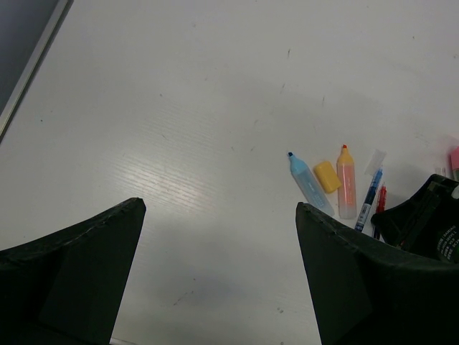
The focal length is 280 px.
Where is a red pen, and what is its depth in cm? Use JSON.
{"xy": [381, 199], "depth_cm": 40.5}
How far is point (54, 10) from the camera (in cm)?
37.2
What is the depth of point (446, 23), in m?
0.473
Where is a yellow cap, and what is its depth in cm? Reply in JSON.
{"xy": [324, 170], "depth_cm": 38.0}
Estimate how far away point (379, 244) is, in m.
0.088
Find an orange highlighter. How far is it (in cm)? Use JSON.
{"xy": [345, 164], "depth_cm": 39.1}
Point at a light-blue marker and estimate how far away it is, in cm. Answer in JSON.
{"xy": [303, 176], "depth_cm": 37.8}
